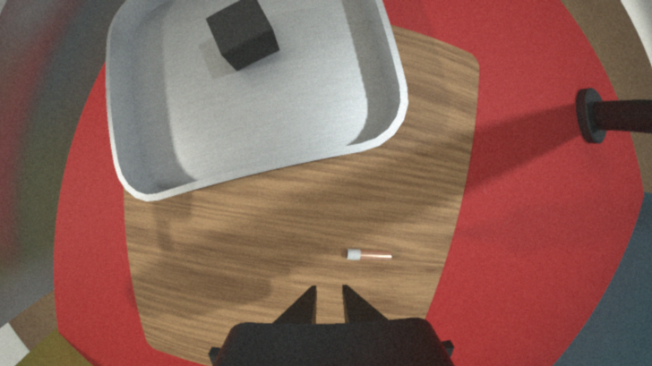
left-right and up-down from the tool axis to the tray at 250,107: 7.1 centimeters to the left, 12.7 centimeters up.
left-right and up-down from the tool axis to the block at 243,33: 6.6 centimeters to the left, 18.1 centimeters up.
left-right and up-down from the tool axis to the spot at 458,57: 13.8 centimeters to the right, 19.5 centimeters up.
